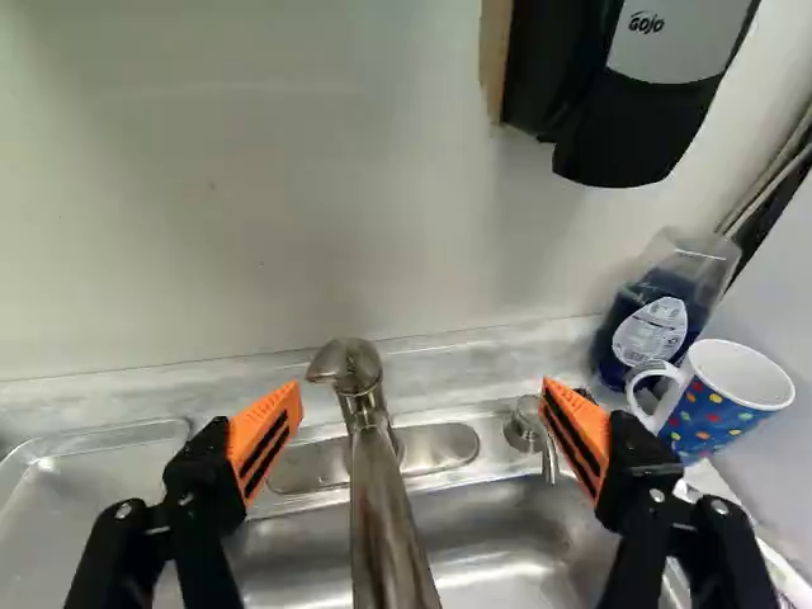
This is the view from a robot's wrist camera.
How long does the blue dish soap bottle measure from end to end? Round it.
21cm
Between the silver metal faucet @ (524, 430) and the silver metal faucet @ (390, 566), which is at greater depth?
the silver metal faucet @ (524, 430)
